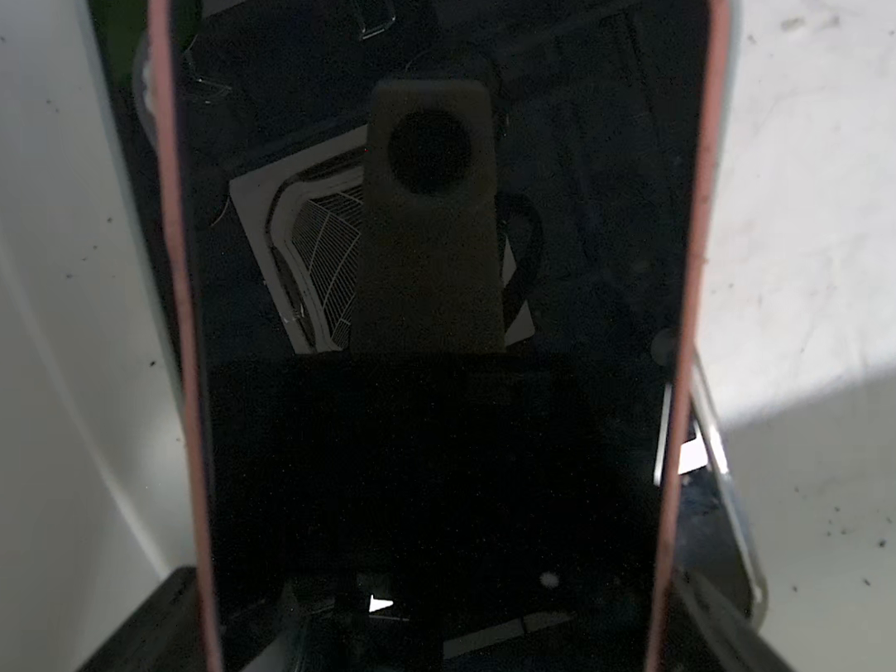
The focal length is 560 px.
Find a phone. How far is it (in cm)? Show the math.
Location: (480, 624)
Edge pixels: (178, 345), (693, 345)
Apparent size = 693 - 178 = 515 px
Physical size ~ 7.1 cm
Distance from the camera = focal length * physical size / apparent size = 560 * 7.1 / 515 = 7.7 cm
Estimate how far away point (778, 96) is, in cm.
11.0
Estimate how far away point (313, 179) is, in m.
0.073
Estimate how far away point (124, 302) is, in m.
0.115
